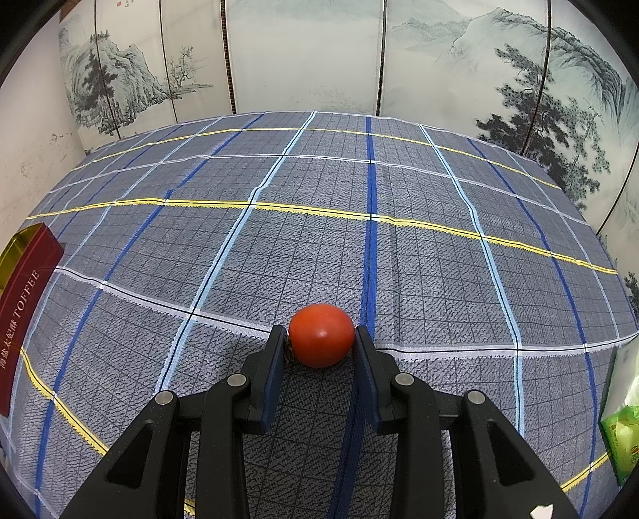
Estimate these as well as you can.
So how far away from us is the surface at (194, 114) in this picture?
0.806m
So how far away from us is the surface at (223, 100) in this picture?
0.688m
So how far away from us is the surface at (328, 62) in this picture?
0.543m
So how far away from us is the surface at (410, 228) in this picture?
0.183m
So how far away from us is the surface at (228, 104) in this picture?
0.692m
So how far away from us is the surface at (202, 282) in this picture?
0.151m
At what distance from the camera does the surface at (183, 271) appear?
0.157m
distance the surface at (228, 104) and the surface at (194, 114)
0.252m
